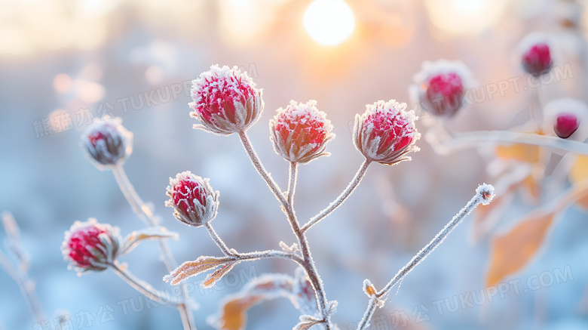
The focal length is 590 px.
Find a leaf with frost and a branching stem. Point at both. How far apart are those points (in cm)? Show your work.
Leaf with frost: pixel (196, 268), depth ≈ 13.9 cm
Branching stem: pixel (340, 197), depth ≈ 14.0 cm
Gap across the image ≈ 3.8 cm
Depth gap = 14.0 - 13.9 = 0.1 cm
Distance = √(gap across the image² + depth gap²) = √(3.8² + 0.1²) = 3.8 cm
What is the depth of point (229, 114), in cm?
14.2
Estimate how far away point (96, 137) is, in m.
0.19
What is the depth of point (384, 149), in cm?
14.6
